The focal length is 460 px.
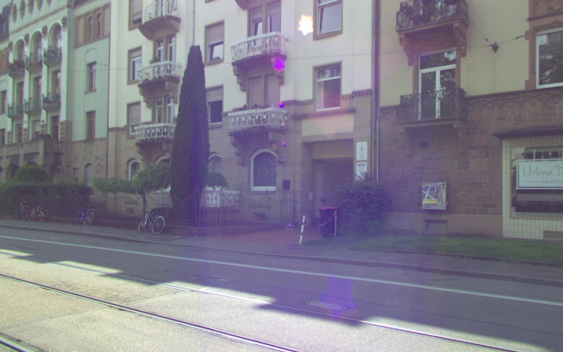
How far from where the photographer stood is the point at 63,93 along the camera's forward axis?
34323mm

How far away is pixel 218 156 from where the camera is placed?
25340mm

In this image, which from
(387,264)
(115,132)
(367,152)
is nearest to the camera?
(387,264)

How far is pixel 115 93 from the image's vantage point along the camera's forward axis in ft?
101

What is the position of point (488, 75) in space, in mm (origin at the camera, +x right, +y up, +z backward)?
(7509, 3536, -16733)

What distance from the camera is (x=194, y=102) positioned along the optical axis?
18.6 m

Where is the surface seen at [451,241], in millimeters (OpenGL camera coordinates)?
(5179, -1961, -14009)

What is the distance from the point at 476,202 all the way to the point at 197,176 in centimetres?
1054

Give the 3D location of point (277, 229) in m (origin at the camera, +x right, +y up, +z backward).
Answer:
(-0.19, -2.23, -19.91)

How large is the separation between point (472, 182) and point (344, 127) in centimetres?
578

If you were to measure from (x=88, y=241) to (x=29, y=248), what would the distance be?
2851mm

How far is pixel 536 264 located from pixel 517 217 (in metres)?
5.86

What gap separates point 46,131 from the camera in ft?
118

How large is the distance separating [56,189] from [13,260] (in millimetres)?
19359

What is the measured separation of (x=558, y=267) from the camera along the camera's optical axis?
10.1 metres

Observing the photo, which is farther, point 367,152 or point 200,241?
point 367,152

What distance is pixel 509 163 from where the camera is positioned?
16.1 meters

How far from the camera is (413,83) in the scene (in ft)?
60.5

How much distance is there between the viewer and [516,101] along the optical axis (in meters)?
16.1

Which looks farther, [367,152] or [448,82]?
[448,82]

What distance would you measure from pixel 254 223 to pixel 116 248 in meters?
9.73

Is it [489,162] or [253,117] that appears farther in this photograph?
[253,117]

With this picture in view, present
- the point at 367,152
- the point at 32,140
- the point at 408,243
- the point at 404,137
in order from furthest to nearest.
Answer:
the point at 32,140, the point at 367,152, the point at 404,137, the point at 408,243
